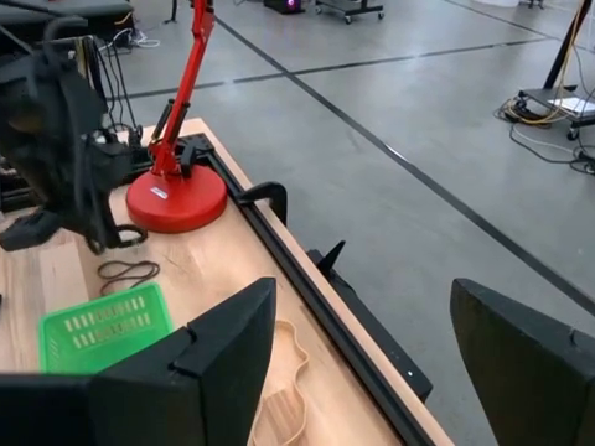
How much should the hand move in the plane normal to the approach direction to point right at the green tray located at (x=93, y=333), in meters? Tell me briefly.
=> Move the gripper 0.258 m left and 0.201 m down.
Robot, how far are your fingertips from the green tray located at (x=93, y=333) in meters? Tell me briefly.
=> 0.419 m in a straight line.
